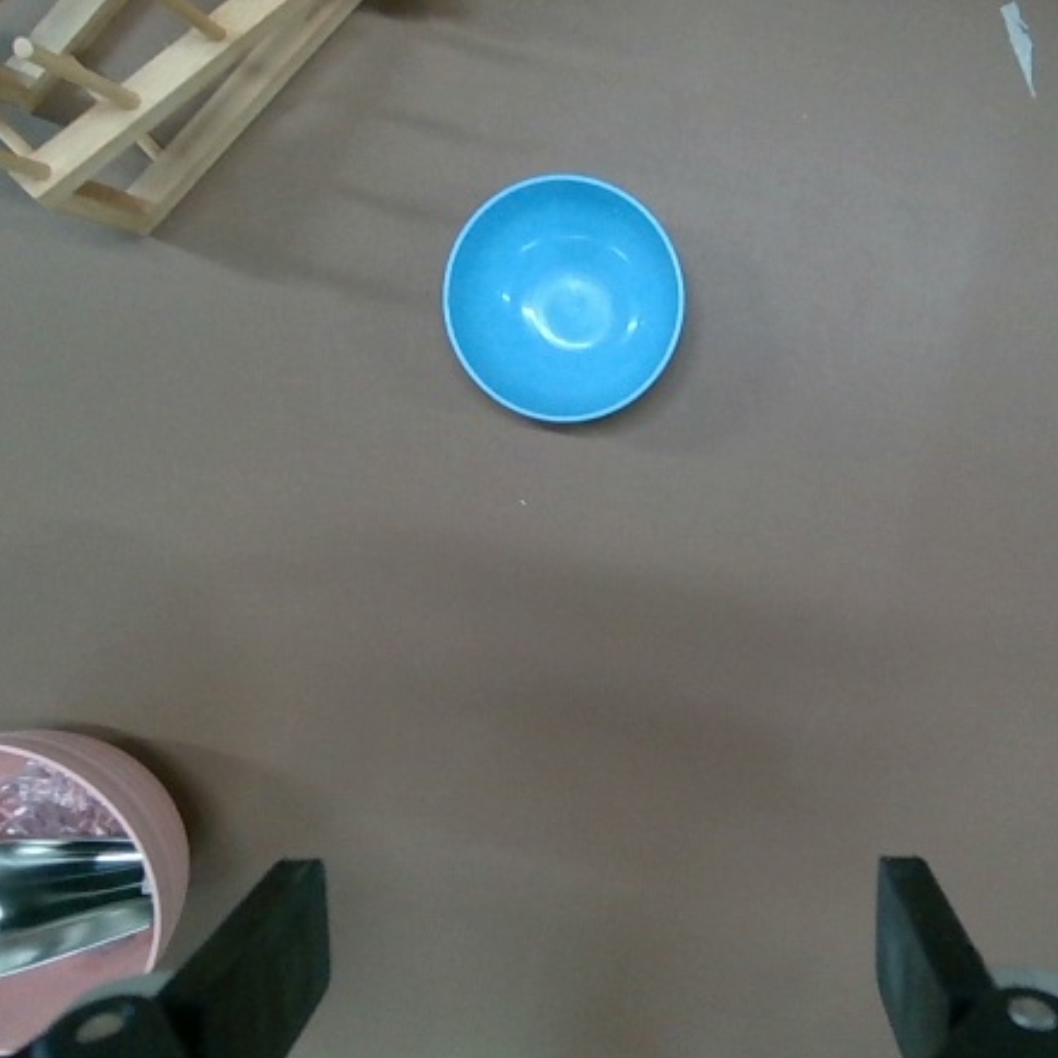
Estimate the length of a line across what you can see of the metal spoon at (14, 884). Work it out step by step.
Real size ≈ 8.0 cm
Edges: (10, 840), (24, 967)
Size in pixels = √((24 - 10)² + (967 - 840)²) = 128 px
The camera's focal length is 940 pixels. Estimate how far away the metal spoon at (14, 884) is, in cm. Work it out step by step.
Distance = focal length · real size / size in pixels = 940 · 8.0 / 128 = 58.8 cm
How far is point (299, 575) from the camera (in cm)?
59.5
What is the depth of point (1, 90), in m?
0.51
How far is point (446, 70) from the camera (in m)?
0.55
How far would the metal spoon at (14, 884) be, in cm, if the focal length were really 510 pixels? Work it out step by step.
Distance = focal length · real size / size in pixels = 510 · 8.0 / 128 = 31.9 cm
